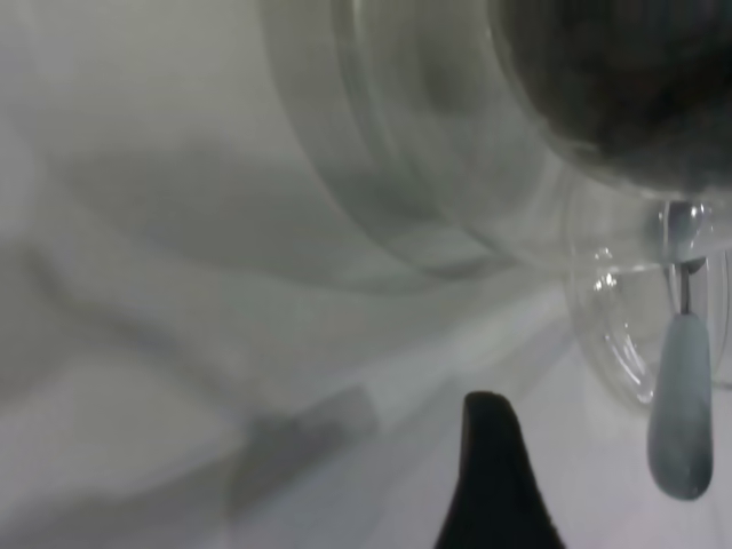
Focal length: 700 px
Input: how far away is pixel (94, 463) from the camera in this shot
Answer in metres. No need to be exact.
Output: 0.11m from the camera.
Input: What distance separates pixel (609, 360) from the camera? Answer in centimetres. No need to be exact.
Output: Pixel (609, 360) sits about 22cm away.
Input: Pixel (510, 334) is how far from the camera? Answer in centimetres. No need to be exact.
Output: I'd estimate 19cm.
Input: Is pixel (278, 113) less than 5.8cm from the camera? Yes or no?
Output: No
